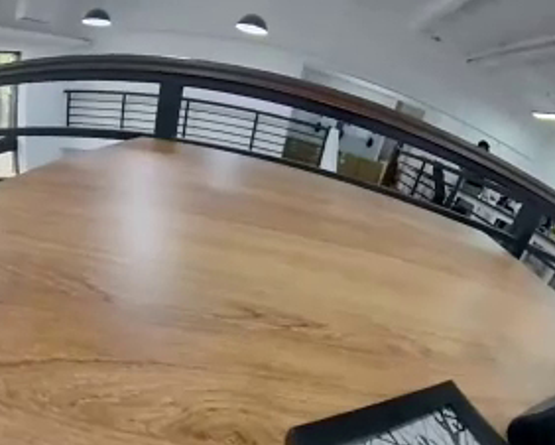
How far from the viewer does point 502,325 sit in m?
0.26

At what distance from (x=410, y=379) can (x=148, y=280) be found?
7.57 inches

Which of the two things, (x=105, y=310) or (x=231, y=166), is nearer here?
(x=105, y=310)

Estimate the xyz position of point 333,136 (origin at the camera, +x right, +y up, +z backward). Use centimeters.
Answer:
(100.7, 163.8, -571.6)

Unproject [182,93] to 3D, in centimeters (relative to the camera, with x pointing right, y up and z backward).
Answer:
(-27.7, 37.9, -88.8)

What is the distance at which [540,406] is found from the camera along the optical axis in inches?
4.26

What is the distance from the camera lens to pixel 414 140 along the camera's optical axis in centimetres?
84.1

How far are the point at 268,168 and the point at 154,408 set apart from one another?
2.059 feet

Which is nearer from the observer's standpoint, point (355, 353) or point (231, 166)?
point (355, 353)

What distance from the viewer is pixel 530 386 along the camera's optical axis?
16.3cm

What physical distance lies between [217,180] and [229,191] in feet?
0.21

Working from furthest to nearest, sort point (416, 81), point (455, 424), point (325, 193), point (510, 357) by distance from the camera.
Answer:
point (416, 81) → point (325, 193) → point (510, 357) → point (455, 424)

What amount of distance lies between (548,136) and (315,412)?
7.42m

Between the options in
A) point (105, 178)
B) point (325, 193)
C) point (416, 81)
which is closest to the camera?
point (105, 178)

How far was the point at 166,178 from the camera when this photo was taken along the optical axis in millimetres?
460

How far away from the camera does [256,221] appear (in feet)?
1.18

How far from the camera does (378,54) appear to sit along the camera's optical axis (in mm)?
5086

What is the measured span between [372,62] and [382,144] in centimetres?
156.5

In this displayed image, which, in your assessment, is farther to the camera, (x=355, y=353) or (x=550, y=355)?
(x=550, y=355)

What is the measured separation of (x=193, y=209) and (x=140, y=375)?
0.794 feet

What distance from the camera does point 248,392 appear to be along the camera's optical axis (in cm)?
13.0

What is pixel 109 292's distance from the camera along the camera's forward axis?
7.35 inches

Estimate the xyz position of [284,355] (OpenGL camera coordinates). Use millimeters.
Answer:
(2, -76, -160)
